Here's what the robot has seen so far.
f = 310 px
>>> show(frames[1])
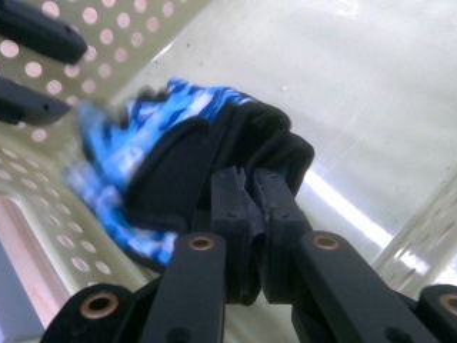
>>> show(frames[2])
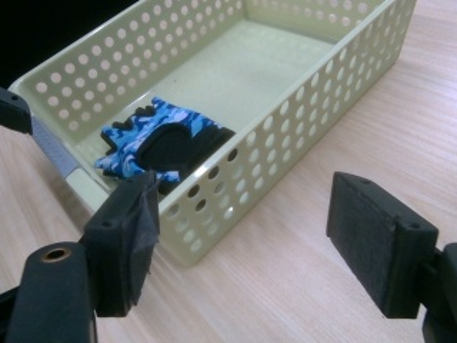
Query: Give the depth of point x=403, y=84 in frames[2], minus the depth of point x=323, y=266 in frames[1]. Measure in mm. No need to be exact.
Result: 206mm
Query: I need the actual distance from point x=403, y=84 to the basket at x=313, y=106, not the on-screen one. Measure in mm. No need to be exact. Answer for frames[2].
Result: 114mm
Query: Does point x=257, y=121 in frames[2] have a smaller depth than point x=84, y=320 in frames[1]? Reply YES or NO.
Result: NO
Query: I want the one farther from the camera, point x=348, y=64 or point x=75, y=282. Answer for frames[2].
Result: point x=348, y=64
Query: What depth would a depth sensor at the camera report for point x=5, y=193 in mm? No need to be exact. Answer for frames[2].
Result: 297mm
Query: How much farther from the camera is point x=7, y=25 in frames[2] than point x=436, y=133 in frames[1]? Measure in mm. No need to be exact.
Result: 531mm
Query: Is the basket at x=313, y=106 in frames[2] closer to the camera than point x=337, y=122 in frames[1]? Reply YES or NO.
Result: NO
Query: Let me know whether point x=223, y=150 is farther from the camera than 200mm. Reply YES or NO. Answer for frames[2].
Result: NO
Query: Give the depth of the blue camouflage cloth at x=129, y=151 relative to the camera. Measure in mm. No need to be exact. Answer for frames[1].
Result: 158mm
